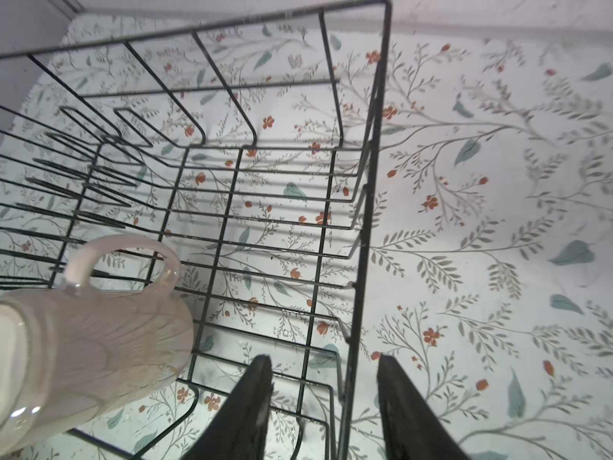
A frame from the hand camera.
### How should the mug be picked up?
gently, by its handle or rim

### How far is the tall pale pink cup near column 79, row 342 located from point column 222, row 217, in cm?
15.9 cm

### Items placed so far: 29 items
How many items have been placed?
29 items

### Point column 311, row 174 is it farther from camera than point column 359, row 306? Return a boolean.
True

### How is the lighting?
soft and somewhat dim

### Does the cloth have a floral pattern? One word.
Yes

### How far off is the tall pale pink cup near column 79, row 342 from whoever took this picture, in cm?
16.9 cm

